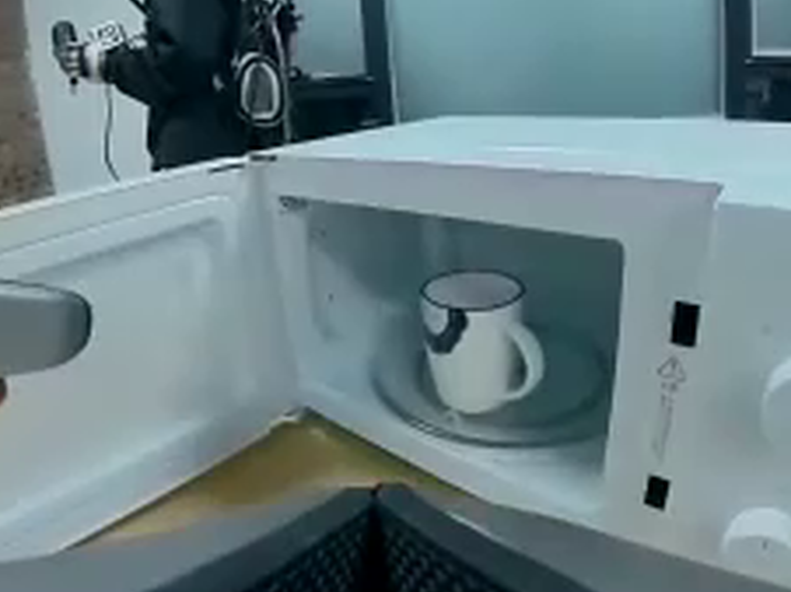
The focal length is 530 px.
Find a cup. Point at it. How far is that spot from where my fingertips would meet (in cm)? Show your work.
Where the fingertips would meet: pixel (349, 485), depth: about 10.7 cm
Cup: pixel (477, 345), depth: about 36.1 cm
Forward = object depth - fingertip depth = 36.1 - 10.7 = 25.4 cm
Right of the fingertips: about 7.4 cm
Down from the fingertips: about 2.3 cm
Distance = sqrt(forward^2 + right^2 + down^2) = sqrt(25.4^2 + 7.4^2 + 2.3^2) = 26.6 cm
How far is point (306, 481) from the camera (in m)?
0.399
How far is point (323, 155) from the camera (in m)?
0.370
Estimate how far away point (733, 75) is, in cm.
209.8
